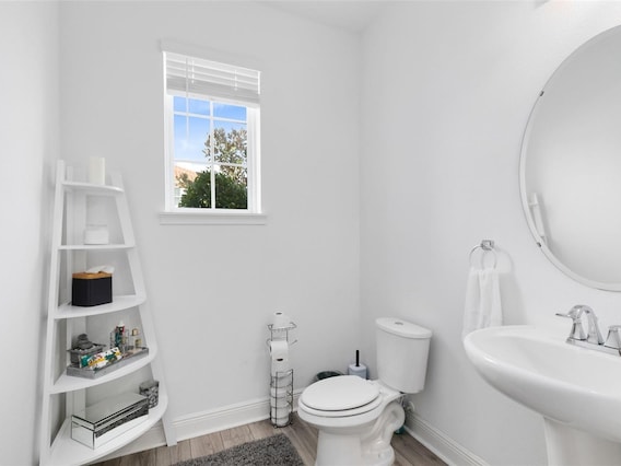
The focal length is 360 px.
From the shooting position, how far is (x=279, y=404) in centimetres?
221

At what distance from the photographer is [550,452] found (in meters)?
1.12

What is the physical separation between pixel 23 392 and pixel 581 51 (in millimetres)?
2352

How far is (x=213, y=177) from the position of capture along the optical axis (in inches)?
89.7

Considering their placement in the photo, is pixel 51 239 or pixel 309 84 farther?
pixel 309 84

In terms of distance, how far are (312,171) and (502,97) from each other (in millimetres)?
1227

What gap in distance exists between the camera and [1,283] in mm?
1163

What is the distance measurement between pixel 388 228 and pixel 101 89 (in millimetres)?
1787

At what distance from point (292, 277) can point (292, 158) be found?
0.79 meters

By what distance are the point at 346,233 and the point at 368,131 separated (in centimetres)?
72

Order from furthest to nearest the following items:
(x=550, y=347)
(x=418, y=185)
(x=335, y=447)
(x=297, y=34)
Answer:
(x=297, y=34) → (x=418, y=185) → (x=335, y=447) → (x=550, y=347)

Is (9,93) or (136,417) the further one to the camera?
(136,417)

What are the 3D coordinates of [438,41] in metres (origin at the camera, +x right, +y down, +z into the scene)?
(0.68, -1.01, 1.88)

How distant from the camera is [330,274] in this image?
2.50 metres

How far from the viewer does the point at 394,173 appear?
2.21 metres

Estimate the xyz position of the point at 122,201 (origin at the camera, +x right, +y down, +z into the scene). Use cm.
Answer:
(-98, -16, 190)

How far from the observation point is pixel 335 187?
8.24 feet

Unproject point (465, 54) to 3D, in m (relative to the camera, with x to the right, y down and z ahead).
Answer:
(0.75, -0.86, 1.72)

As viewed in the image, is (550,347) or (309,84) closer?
(550,347)

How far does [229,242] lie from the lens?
220cm

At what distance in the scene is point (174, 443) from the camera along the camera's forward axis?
2.01 m

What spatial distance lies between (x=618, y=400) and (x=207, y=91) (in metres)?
2.26

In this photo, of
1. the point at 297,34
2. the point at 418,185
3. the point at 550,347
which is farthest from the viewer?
the point at 297,34
